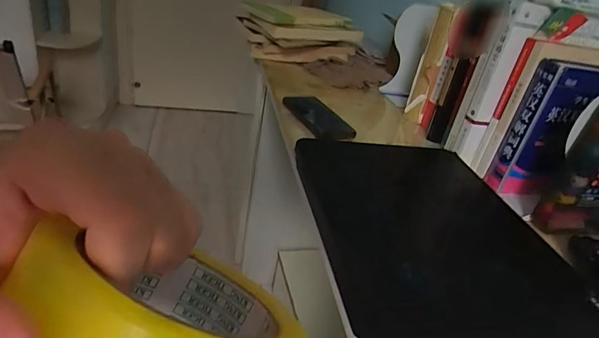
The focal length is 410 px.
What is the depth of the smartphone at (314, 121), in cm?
71.5
